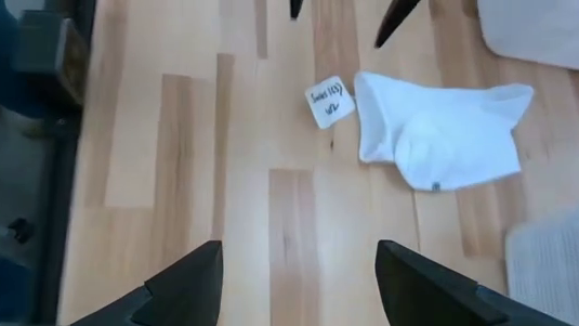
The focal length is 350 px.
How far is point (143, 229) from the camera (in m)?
0.25
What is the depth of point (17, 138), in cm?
101.5
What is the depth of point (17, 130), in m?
1.02
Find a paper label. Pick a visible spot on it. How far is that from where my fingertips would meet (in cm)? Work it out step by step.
Where the fingertips would meet: pixel (299, 256), depth ≈ 10.9 cm
Paper label: pixel (331, 103), depth ≈ 31.3 cm
Ahead = object depth − fingertip depth = 31.3 − 10.9 = 20.4 cm
Right of the fingertips ≈ 4.9 cm
Down from the fingertips ≈ -10.2 cm
Straight-line distance = √(ahead² + right² + down²) = √(20.4² + 4.9² + (-10.2)²) = 23.3 cm
